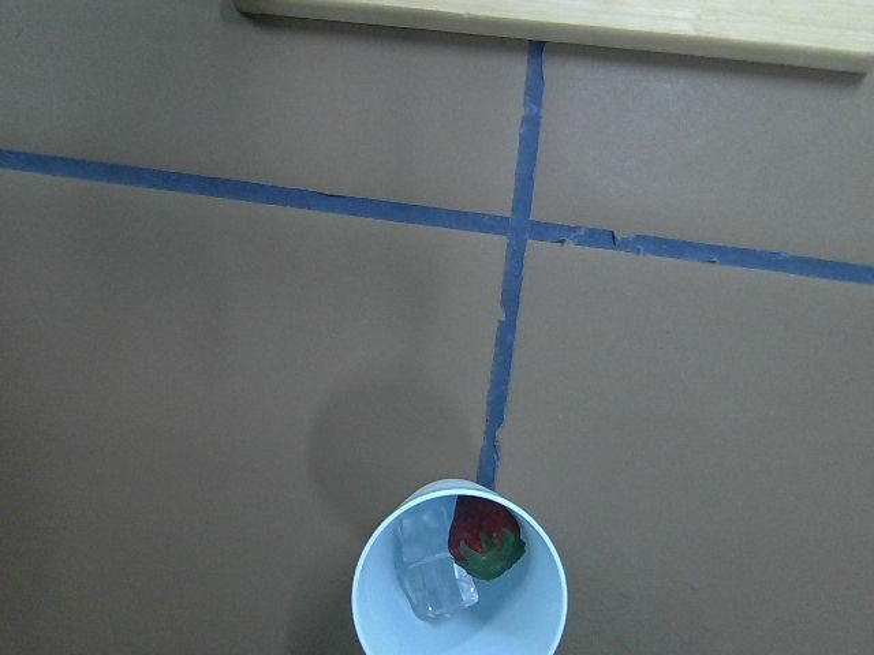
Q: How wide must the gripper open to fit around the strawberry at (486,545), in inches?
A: I'd put it at 1.5 inches.
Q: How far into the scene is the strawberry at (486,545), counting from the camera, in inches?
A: It's about 12.2 inches away.
